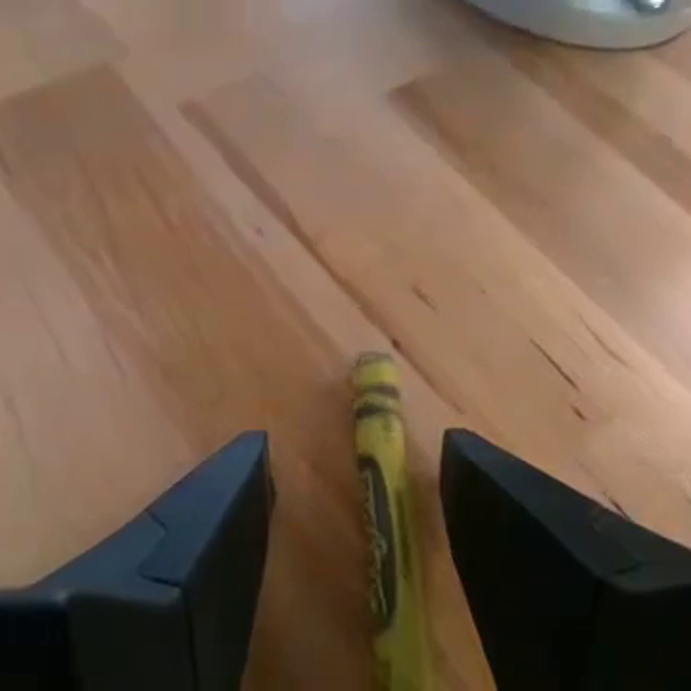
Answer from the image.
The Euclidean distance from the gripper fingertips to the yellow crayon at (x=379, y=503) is 1.5 centimeters.
